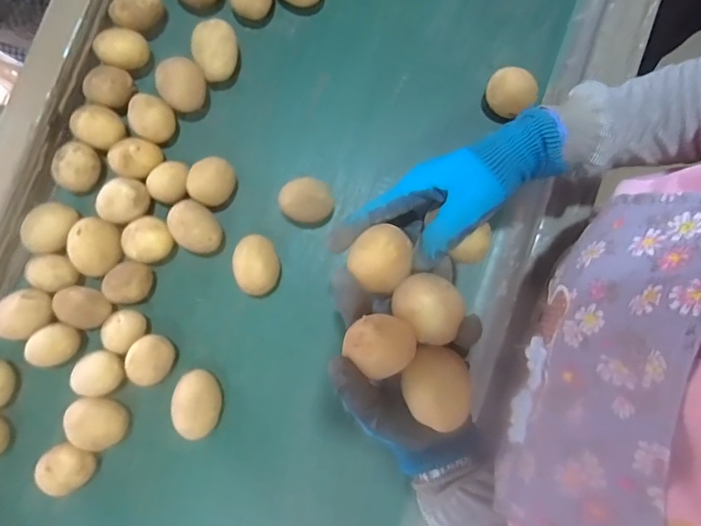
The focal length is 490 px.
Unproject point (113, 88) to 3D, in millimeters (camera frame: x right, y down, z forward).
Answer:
(-252, -186, 520)

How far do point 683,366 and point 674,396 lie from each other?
14mm

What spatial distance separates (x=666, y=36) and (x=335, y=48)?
2.201 feet

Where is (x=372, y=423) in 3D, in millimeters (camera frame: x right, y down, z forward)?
(16, 118, 359)

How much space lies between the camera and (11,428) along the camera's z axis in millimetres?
524

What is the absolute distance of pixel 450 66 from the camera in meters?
0.547

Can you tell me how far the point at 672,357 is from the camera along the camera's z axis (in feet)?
0.747

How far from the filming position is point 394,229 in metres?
0.359

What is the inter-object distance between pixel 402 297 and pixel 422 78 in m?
0.305

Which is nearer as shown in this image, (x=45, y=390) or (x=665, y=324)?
(x=665, y=324)

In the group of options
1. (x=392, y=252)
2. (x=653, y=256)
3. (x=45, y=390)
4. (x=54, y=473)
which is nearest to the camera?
(x=653, y=256)

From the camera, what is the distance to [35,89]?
0.493m

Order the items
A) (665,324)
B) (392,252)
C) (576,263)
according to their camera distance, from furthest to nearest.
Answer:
1. (392,252)
2. (576,263)
3. (665,324)

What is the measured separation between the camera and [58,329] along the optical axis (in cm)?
50.3

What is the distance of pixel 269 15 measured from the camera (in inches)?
21.96

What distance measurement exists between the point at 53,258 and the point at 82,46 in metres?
0.226

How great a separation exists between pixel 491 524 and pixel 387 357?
149 mm

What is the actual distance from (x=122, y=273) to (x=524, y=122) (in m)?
0.408

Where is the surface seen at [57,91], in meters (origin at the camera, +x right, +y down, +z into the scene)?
(-0.304, -0.178, 0.508)

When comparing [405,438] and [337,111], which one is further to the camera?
[337,111]

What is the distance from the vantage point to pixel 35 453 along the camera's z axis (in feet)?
1.752

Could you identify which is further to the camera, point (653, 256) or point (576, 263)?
point (576, 263)

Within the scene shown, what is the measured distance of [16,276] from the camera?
0.527 meters
